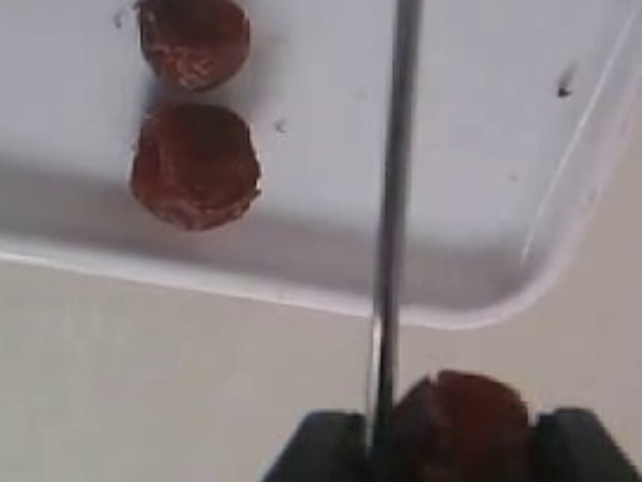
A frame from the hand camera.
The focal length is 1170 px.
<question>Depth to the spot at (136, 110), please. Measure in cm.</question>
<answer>about 26.6 centimeters</answer>
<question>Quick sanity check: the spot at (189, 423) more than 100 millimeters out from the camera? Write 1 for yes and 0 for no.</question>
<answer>1</answer>
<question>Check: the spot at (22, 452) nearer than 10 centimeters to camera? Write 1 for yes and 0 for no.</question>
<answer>0</answer>
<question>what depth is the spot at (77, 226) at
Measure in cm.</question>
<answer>about 27.3 centimeters</answer>
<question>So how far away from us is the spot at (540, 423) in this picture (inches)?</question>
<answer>about 4.4 inches</answer>
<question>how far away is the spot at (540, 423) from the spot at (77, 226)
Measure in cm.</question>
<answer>about 17.9 centimeters</answer>
